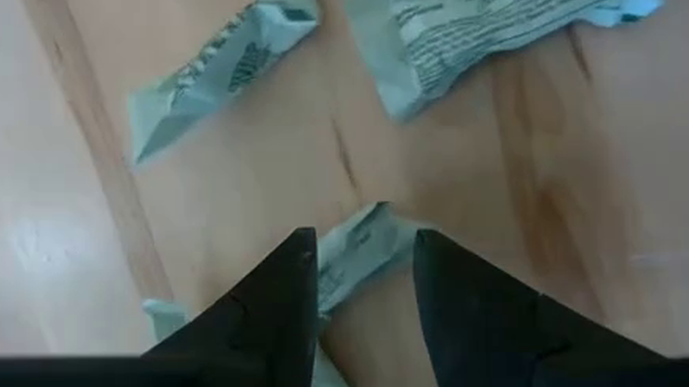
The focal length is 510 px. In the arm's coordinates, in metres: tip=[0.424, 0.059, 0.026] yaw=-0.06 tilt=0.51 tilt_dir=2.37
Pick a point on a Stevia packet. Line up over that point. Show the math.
Stevia packet: pixel (345, 257)
Going straight down, the gripper lands at: (379, 243)
Offset right in the picture ≈ -0.008 m
Offset up in the picture ≈ -0.003 m
Picture right, in the arm's axes = (cos(yaw), sin(yaw)) = (cos(-0.06), sin(-0.06)) = (0.998, -0.060)
Picture up, in the arm's axes = (-sin(yaw), cos(yaw)) = (0.060, 0.998)
Move = offset right × picture right + offset up × picture up = -0.008 × (0.998, -0.060) + (-0.003) × (0.060, 0.998) = (-0.008, -0.003) m
New position = tip + move = (0.424, 0.059) + (-0.008, -0.003) = (0.416, 0.056) m
Distance to move = √((-0.008)² + (-0.003)²) = 0.009 m
Already lined up (within 0.02 m)? 0.009 < 0.02, so yes
